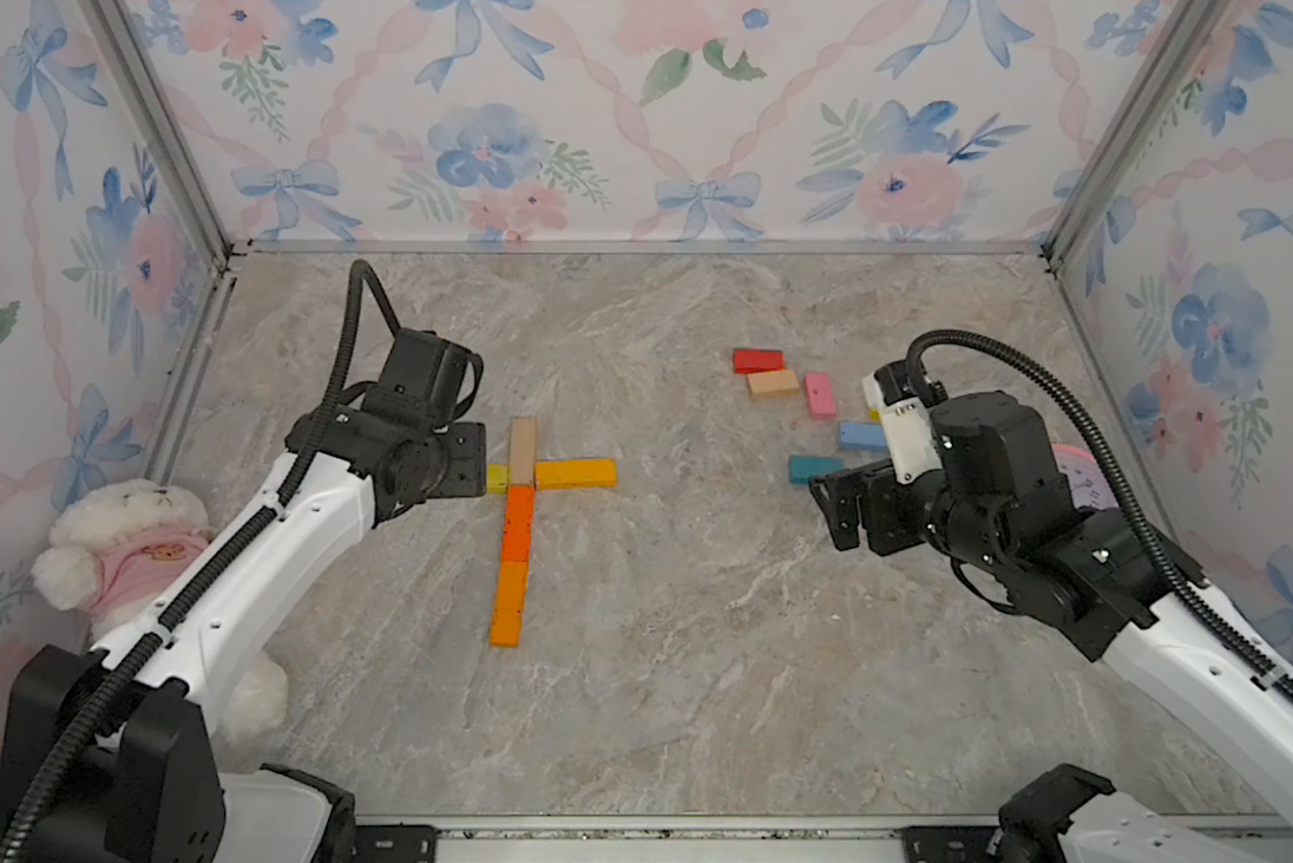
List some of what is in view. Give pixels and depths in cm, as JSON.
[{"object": "natural wood block", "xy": [523, 442], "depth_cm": 101.7}, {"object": "red-orange block", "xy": [517, 520], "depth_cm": 96.7}, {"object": "amber yellow block", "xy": [547, 476], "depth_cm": 98.9}, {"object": "orange small block", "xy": [509, 614], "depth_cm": 89.6}, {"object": "tan wood block", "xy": [765, 384], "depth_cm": 107.2}, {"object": "red block", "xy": [746, 360], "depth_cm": 111.3}]
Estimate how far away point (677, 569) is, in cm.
93.6
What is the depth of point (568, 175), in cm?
117.3
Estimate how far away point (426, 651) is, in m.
0.88
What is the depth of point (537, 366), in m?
1.10
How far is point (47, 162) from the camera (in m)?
0.89
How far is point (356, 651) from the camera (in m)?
0.88
